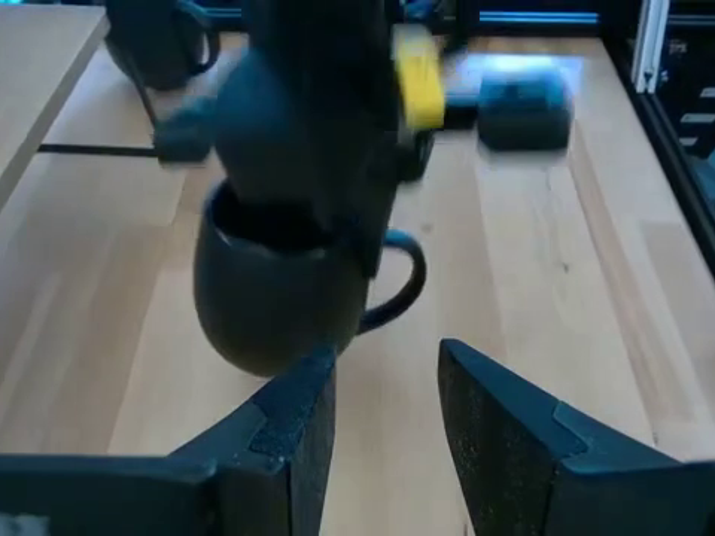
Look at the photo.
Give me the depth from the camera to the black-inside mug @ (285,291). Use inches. around 9.4 in
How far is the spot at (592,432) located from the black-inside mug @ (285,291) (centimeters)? around 18.7 cm
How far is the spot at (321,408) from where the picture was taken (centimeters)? around 7.8 cm
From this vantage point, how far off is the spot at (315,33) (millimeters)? around 169 mm
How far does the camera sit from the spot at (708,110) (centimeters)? around 69.2 cm
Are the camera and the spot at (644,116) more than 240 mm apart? yes
